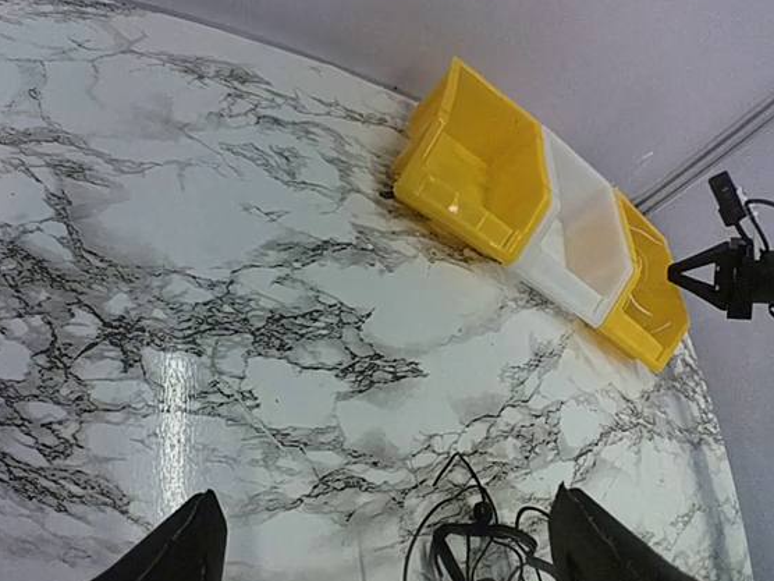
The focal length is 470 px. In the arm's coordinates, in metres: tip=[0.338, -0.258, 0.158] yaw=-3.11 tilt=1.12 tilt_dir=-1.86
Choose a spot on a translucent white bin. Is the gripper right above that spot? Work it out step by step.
Translucent white bin: at (595, 259)
Where the gripper would land: (223, 534)
Offset right in the image ≈ 0.328 m
Offset up in the image ≈ 0.263 m
Image right, in the arm's axes = (cos(yaw), sin(yaw)) = (cos(-3.11), sin(-3.11)) = (-1.000, -0.032)
Image up, in the arm's axes = (-sin(yaw), cos(yaw)) = (0.032, -1.000)
Move = offset right · image right + offset up · image up = 0.328 · (-1.000, -0.032) + 0.263 · (0.032, -1.000) = (-0.320, -0.273) m
Target = tip + move = (0.338, -0.258) + (-0.320, -0.273) = (0.018, -0.531) m
Distance to move = √((-0.320)² + (-0.273)²) = 0.421 m
Lined up (within 0.02 m)? 0.421 ≥ 0.02, so no
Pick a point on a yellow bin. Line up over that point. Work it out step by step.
Yellow bin: at (472, 169)
Where the gripper would land: (223, 534)
Offset right in the image ≈ 0.204 m
Offset up in the image ≈ 0.358 m
Image right, in the arm's axes = (cos(yaw), sin(yaw)) = (cos(-3.11), sin(-3.11)) = (-1.000, -0.032)
Image up, in the arm's axes = (-sin(yaw), cos(yaw)) = (0.032, -1.000)
Move = offset right · image right + offset up · image up = 0.204 · (-1.000, -0.032) + 0.358 · (0.032, -1.000) = (-0.193, -0.365) m
Target = tip + move = (0.338, -0.258) + (-0.193, -0.365) = (0.145, -0.623) m
Distance to move = √((-0.193)² + (-0.365)²) = 0.413 m
Already lined up (within 0.02 m)? 0.413 ≥ 0.02, so no
